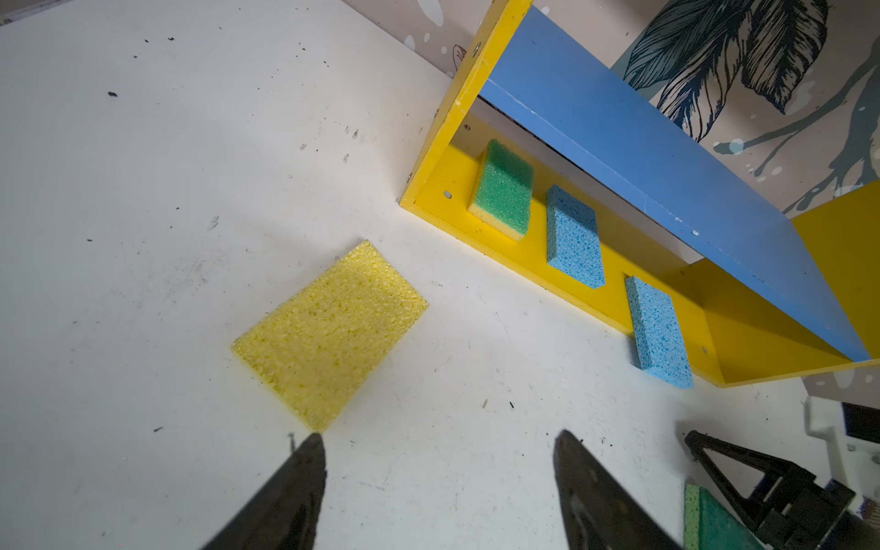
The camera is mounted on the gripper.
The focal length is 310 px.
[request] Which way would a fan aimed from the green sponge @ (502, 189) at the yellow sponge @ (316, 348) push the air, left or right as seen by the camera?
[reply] Left
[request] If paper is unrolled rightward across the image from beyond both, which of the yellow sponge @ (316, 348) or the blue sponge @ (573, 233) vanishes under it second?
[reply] The blue sponge
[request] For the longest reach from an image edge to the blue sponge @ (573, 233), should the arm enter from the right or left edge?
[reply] Left
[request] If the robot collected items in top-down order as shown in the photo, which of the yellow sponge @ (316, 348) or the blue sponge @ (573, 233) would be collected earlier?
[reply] The blue sponge
